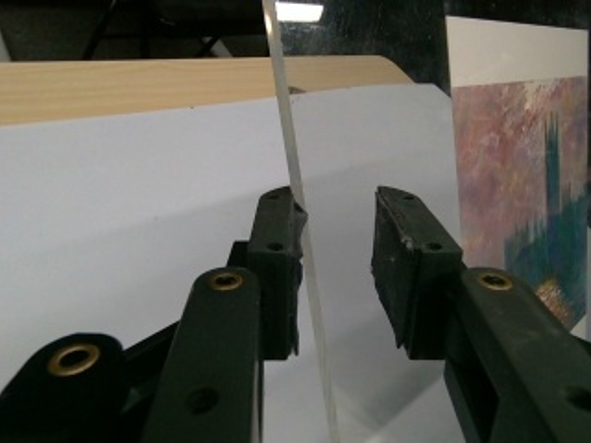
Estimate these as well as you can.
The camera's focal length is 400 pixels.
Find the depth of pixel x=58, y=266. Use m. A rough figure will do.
approximately 0.24 m

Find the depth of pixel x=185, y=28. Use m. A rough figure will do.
approximately 0.99 m

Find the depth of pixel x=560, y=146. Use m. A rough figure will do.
approximately 0.19 m

